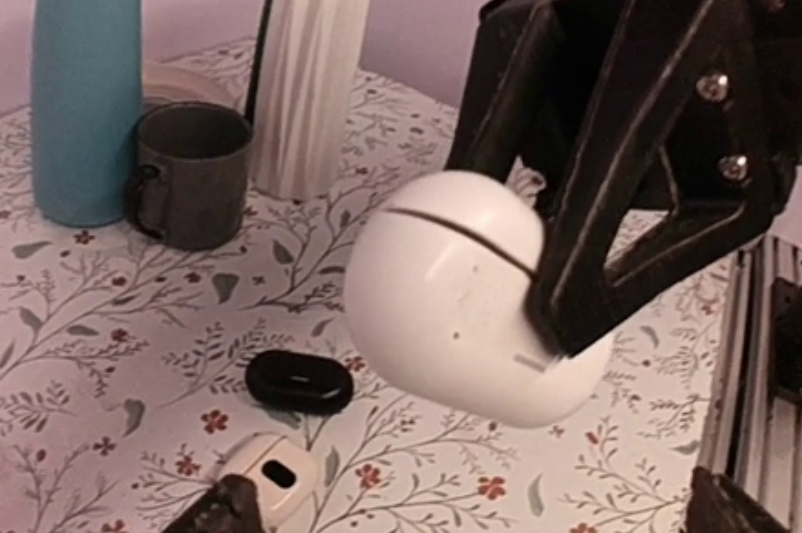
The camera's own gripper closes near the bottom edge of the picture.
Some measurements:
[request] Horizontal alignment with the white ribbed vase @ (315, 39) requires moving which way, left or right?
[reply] left
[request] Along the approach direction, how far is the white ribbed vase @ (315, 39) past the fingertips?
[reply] 40.6cm
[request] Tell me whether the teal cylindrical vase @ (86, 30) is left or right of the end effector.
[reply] left
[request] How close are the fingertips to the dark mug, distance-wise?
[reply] 37.3cm
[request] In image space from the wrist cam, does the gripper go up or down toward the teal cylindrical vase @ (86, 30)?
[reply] up
